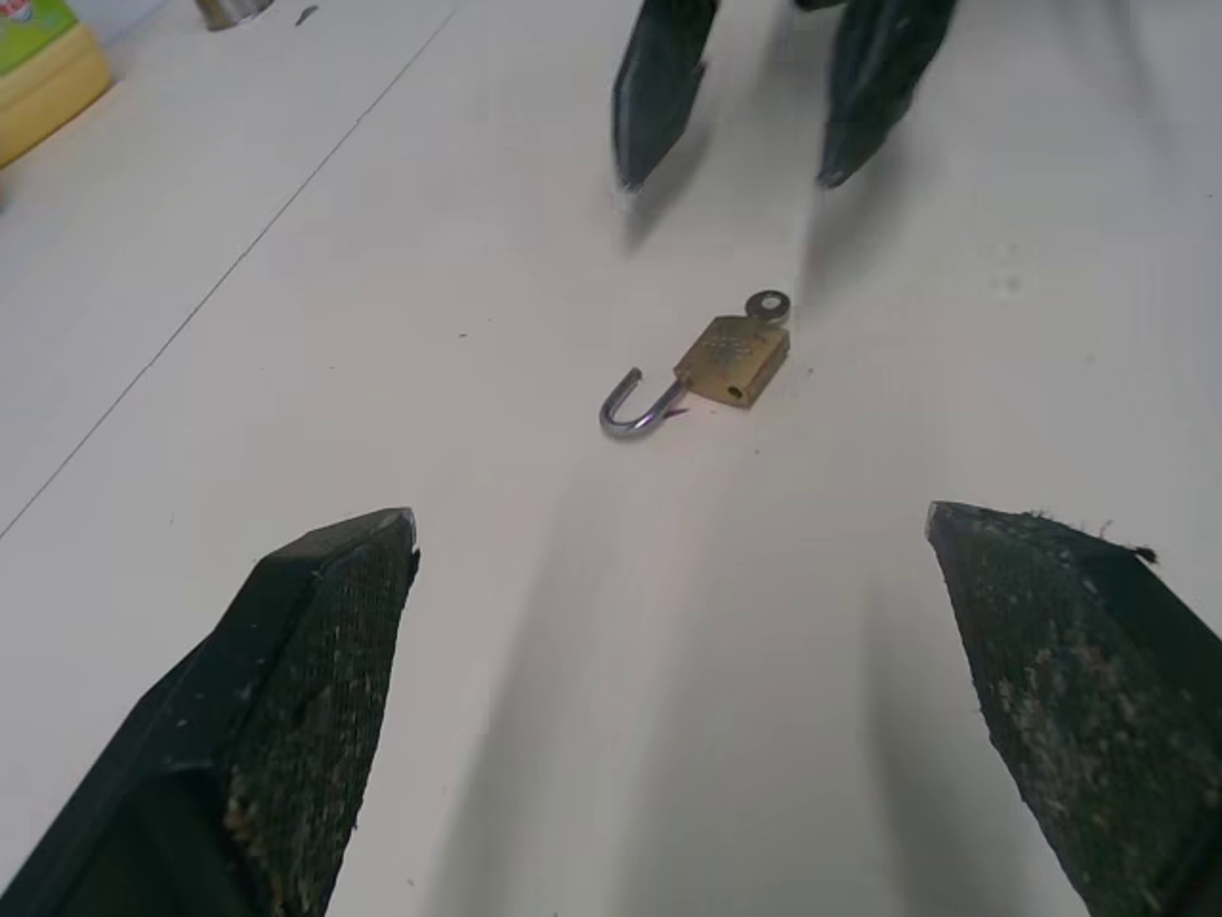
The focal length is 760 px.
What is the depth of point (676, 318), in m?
0.216
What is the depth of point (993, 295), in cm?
18.6
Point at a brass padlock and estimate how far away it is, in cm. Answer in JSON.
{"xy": [739, 352], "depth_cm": 19.3}
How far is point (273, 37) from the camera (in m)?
0.492
